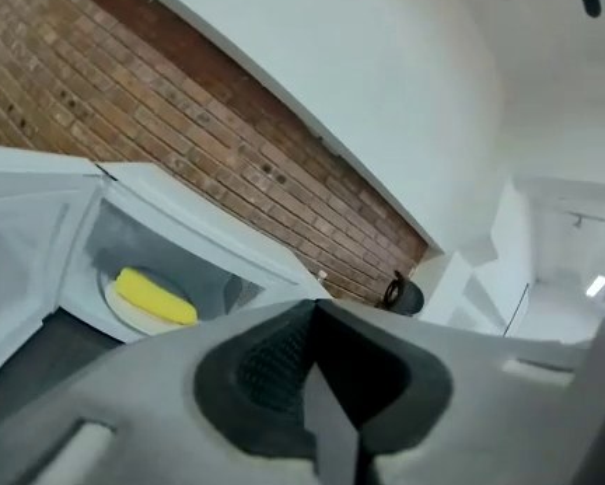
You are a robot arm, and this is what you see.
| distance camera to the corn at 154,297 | 337 millimeters. |
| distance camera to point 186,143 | 620 millimeters. |
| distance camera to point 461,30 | 725 millimeters. |
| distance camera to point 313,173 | 832 millimeters. |
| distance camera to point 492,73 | 965 millimeters. |
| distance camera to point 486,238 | 1047 millimeters. |
